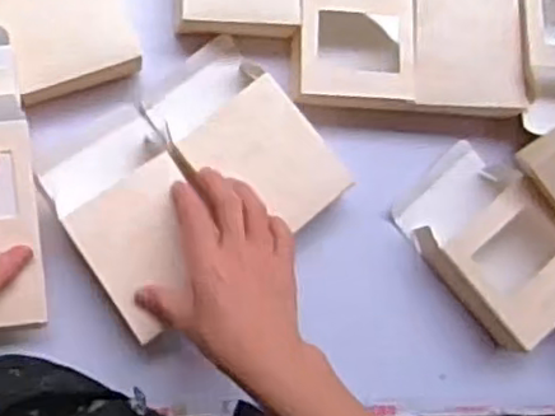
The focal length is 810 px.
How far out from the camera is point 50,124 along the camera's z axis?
0.591 m

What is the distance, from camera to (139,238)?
1.859 feet

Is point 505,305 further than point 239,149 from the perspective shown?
Yes

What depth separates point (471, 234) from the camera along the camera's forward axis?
2.084 ft

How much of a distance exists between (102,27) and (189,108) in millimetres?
88

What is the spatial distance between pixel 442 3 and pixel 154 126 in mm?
248

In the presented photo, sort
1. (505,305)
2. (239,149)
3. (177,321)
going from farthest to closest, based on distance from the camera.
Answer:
(505,305), (239,149), (177,321)

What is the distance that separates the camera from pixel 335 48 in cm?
62.5

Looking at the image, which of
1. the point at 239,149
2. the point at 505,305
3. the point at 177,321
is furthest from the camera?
the point at 505,305

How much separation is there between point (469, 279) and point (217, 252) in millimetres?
208

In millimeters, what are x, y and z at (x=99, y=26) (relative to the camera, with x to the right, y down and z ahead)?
(-127, -130, 567)

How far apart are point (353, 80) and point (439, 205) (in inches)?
5.00

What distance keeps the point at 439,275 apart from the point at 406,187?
2.91 inches

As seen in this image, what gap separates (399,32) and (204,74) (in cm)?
15.4

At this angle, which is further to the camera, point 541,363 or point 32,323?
point 541,363

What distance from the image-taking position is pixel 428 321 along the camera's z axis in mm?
657

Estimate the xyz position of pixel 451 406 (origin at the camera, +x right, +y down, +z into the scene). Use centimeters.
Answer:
(13.6, 15.7, 65.2)

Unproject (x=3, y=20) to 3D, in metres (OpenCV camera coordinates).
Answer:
(-0.191, -0.130, 0.548)

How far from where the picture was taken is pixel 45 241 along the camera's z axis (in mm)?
552

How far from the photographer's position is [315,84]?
0.610 meters

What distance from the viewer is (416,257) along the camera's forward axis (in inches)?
25.86

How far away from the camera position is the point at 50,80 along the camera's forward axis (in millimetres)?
562

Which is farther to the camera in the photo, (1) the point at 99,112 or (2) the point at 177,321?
(1) the point at 99,112
